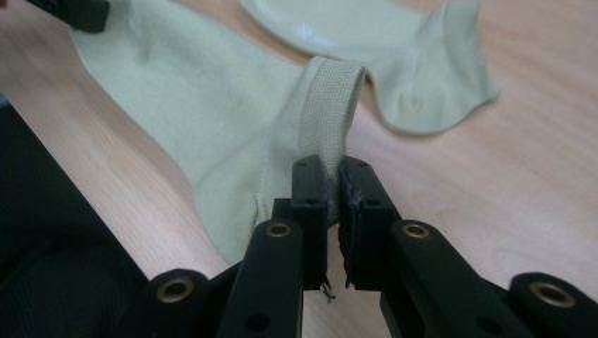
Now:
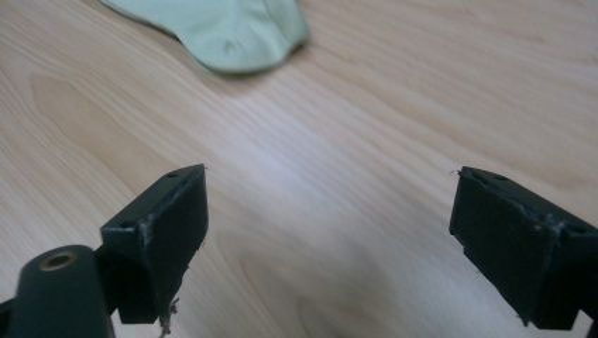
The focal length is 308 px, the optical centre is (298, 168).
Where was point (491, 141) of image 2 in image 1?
out of view
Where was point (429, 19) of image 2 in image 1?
out of view
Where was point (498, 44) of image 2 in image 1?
out of view
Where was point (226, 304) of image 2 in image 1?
hidden
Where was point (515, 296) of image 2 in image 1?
on the gripper
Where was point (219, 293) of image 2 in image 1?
hidden
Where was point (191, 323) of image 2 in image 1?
hidden
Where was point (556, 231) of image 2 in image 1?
on the gripper
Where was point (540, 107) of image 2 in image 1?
out of view
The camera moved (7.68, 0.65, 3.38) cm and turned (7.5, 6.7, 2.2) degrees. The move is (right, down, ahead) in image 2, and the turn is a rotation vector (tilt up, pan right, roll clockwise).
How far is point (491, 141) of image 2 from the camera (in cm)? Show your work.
In image 1: out of view, so can't triangulate
Depth by eye ≈ 16.2 cm
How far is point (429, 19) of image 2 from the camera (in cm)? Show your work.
In image 1: out of view, so can't triangulate
Depth by eye ≈ 21.5 cm
